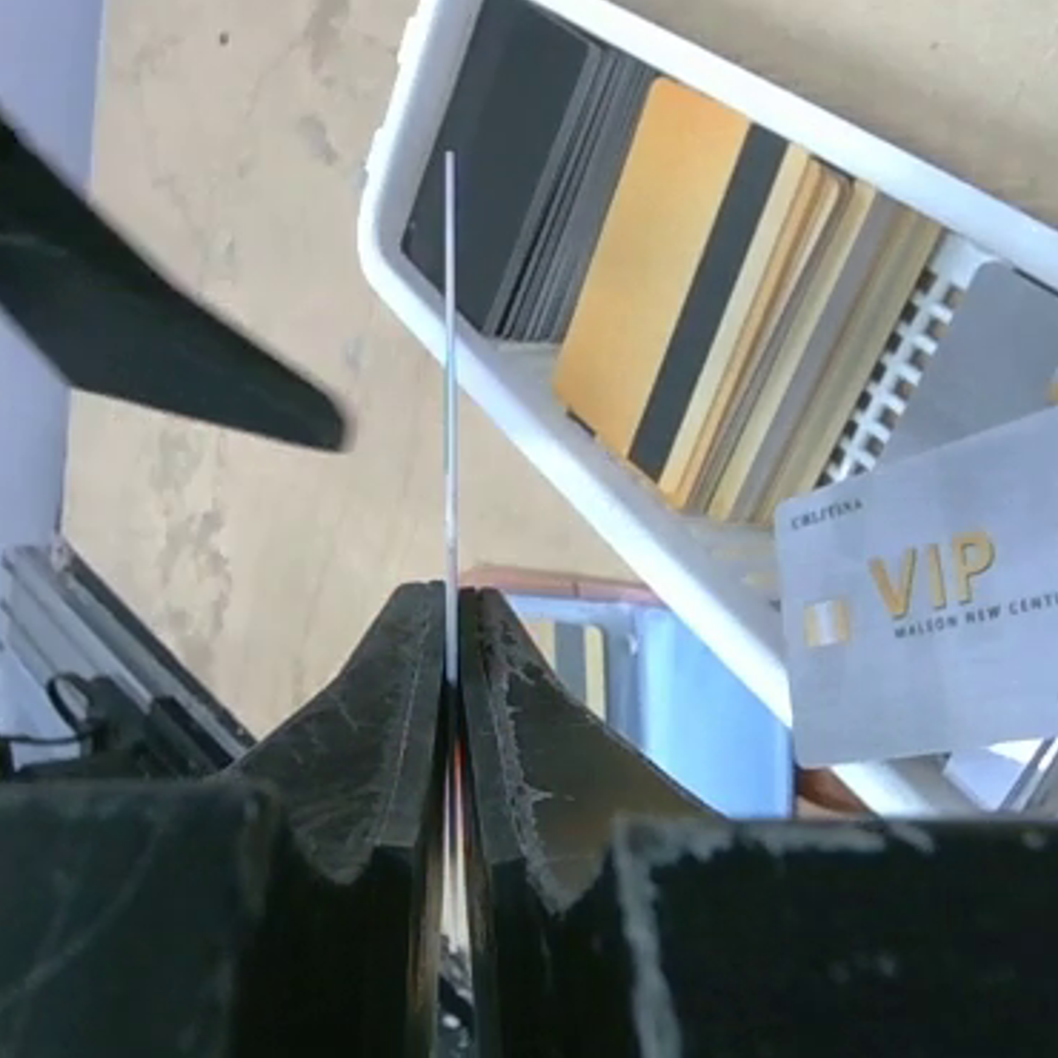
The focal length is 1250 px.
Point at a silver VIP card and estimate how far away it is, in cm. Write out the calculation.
Pixel: (999, 584)
Edges: (960, 441), (1023, 738)
Size in the image = sqrt((1023 - 960)^2 + (738 - 441)^2) = 304 px
Real size ≈ 5.2 cm
Depth = focal length * real size / size in the image = 1250 * 5.2 / 304 = 21.4 cm
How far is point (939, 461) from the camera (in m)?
0.23
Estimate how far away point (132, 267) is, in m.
0.23
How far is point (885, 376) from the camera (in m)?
0.27
